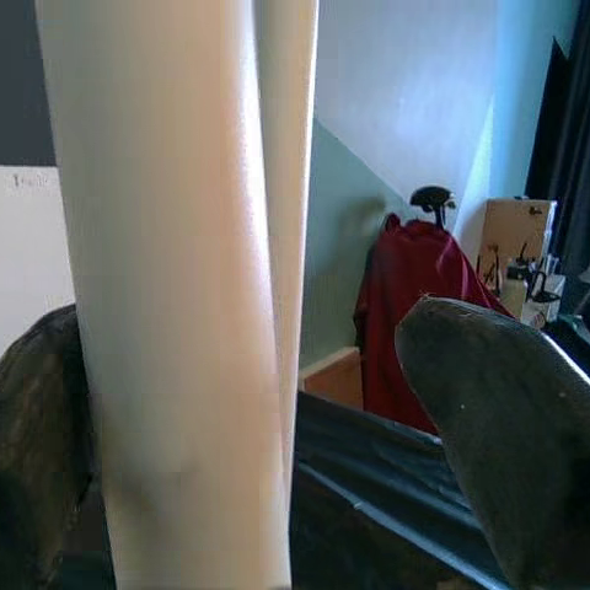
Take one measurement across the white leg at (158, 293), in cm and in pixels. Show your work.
Real size ≈ 2.8 cm
Endpoints: (77, 299), (270, 286)
Apparent size = √((270 − 77)² + (299 − 286)²) = 193 px
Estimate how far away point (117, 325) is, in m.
0.07
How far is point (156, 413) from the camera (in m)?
0.07
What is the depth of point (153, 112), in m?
0.06
